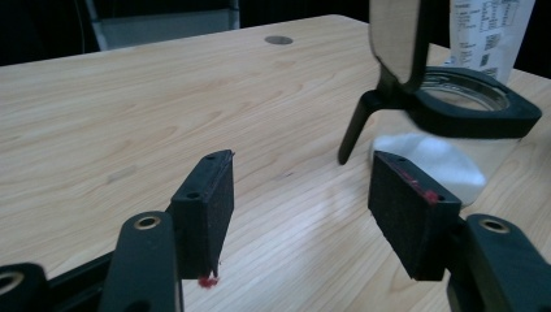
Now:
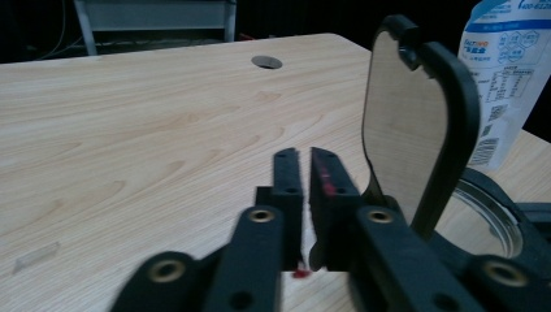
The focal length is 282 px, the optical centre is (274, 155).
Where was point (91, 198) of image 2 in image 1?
[152, 138]
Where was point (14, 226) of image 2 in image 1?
[100, 157]
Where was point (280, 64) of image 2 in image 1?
[290, 40]
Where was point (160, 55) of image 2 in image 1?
[185, 42]
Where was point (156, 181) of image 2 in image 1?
[201, 125]
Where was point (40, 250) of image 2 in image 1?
[123, 170]
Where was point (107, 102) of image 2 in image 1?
[148, 76]
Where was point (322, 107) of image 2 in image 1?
[334, 68]
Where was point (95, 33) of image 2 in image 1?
hidden
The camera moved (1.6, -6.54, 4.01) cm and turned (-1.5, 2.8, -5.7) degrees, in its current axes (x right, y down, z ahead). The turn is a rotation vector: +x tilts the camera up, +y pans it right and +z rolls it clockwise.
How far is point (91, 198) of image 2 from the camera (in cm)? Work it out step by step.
Match in image 1: (152, 138)
Lens distortion: small
Without the rotation = (152, 138) rotated by (1.5, -2.8, 5.7) degrees = (138, 117)
Parallax in y = 117 − 198 = -81 px
Pixels from centre = 117 − 155 = -38 px
Depth = (focal length × move down − pixels from centre × move ahead) ÷ parallax = (282 × (-6.54) − (-38) × 4.01) ÷ (-81) = (-1844.28 − (-152.38)) ÷ (-81) = -1691.9 ÷ (-81) = 20.9 cm
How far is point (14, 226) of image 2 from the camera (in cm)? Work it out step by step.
Match in image 1: (100, 157)
Lens distortion: small
Without the rotation = (100, 157) rotated by (1.5, -2.8, 5.7) degrees = (81, 131)
Parallax in y = 131 − 226 = -95 px
Pixels from centre = 131 − 155 = -24 px
Depth = (focal length × move down − pixels from centre × move ahead) ÷ parallax = (282 × (-6.54) − (-24) × 4.01) ÷ (-95) = (-1844.28 − (-96.24)) ÷ (-95) = -1748.04 ÷ (-95) = 18.4 cm
